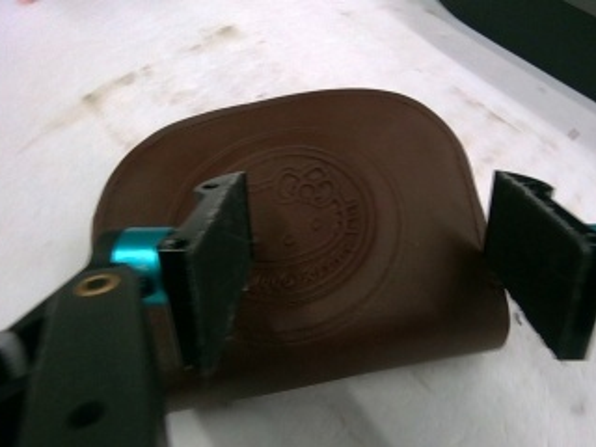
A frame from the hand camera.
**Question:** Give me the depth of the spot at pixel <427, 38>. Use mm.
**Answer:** approx. 185 millimetres

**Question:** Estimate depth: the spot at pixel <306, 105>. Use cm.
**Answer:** approx. 11.8 centimetres

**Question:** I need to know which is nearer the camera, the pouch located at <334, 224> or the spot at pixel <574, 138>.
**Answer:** the pouch located at <334, 224>

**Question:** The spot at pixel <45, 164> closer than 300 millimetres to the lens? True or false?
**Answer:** true

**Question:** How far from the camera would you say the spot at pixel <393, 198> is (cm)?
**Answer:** approx. 9.8 centimetres

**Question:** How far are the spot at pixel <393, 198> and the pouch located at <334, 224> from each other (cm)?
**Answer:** approx. 1.6 centimetres

